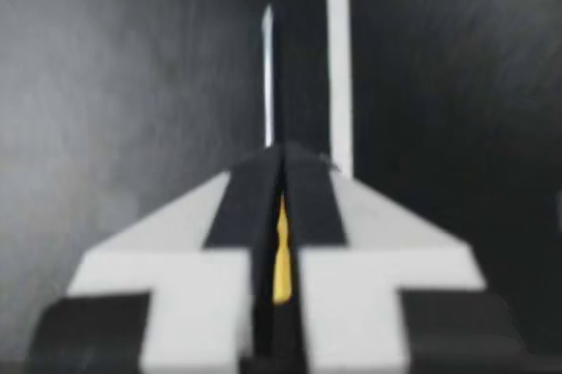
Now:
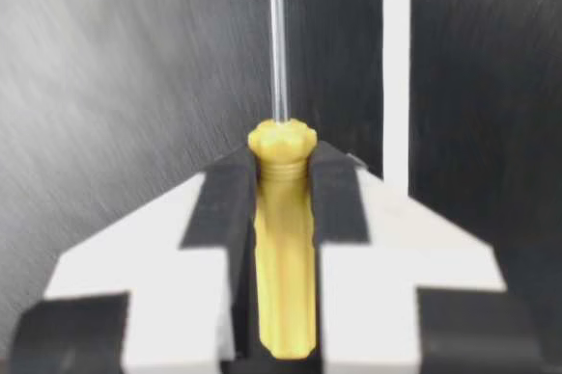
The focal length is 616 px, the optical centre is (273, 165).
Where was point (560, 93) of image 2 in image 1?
[456, 87]
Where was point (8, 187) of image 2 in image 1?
[44, 157]
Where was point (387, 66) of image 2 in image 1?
[330, 67]
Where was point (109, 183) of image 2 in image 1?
[122, 154]
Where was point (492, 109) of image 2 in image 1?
[408, 98]
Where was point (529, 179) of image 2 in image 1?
[438, 149]
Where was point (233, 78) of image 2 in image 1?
[218, 76]
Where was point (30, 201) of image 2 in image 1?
[60, 168]
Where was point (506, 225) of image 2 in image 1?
[422, 184]
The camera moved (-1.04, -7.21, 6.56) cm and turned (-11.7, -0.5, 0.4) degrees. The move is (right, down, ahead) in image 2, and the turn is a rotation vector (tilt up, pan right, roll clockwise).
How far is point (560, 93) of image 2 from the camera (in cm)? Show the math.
In image 1: (456, 87)
Lens distortion: small
With the camera's turn undone = (456, 87) rotated by (11.7, 0.5, -0.4) degrees = (470, -48)
Disparity in y = -48 - 93 = -141 px
Pixels from centre = -48 - 165 = -213 px
Depth = (focal length * move down - pixels from centre * move ahead) / disparity = (616 * (-7.21) - (-213) * 6.56) / (-141) = (-4441.36 - (-1397.28)) / (-141) = -3044.08 / (-141) = 21.6 cm
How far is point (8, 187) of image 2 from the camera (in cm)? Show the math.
In image 1: (44, 157)
Lens distortion: small
With the camera's turn undone = (44, 157) rotated by (11.7, 0.5, -0.4) degrees = (44, 31)
Disparity in y = 31 - 187 = -156 px
Pixels from centre = 31 - 165 = -134 px
Depth = (focal length * move down - pixels from centre * move ahead) / disparity = (616 * (-7.21) - (-134) * 6.56) / (-156) = (-4441.36 - (-879.04)) / (-156) = -3562.32 / (-156) = 22.8 cm
